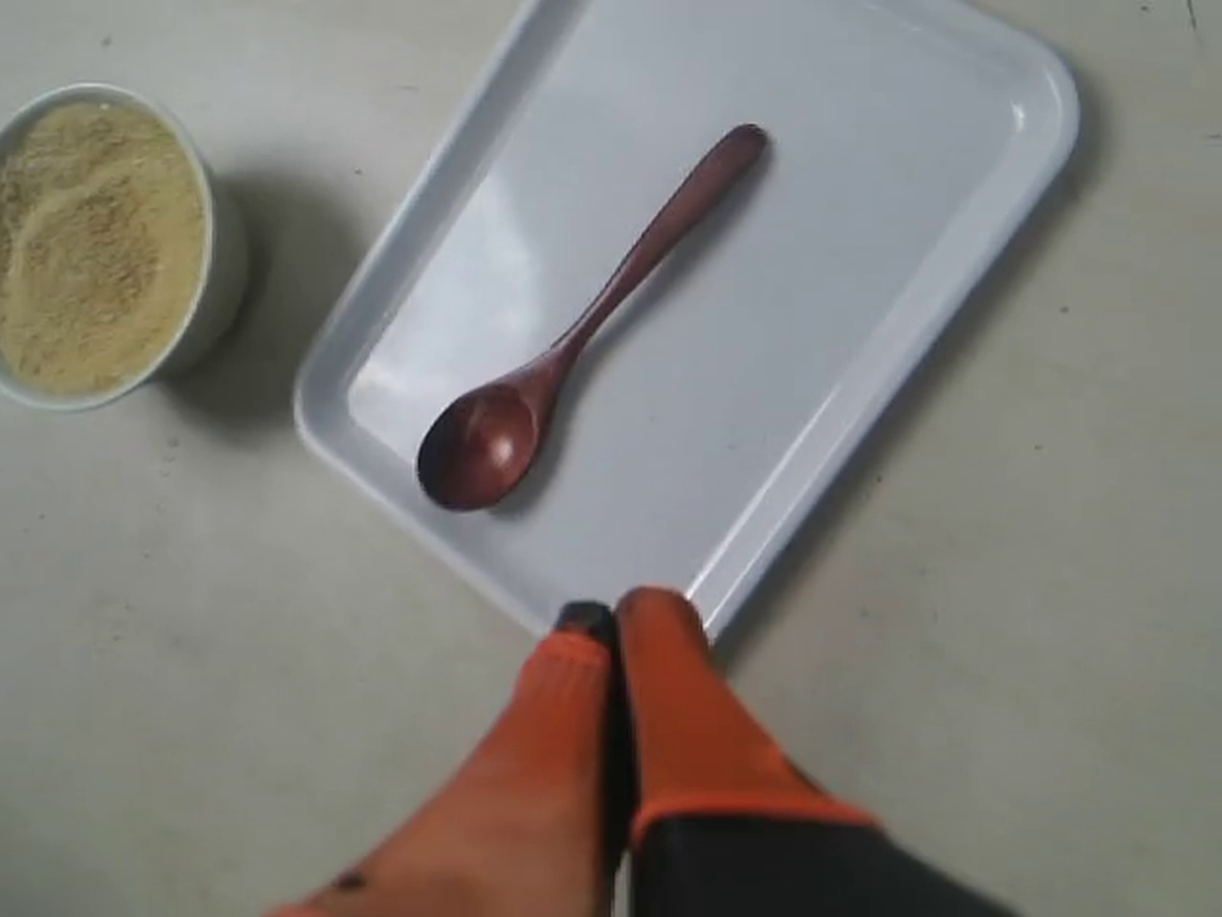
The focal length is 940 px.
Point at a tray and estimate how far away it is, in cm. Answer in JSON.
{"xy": [919, 119], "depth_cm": 31.2}
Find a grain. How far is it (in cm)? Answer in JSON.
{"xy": [100, 191], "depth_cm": 36.7}
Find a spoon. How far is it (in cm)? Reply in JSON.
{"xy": [482, 447], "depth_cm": 34.5}
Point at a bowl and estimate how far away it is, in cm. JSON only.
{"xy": [210, 314], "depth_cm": 35.1}
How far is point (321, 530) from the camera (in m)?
0.377
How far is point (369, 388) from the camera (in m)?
0.373
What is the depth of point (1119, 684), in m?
0.288
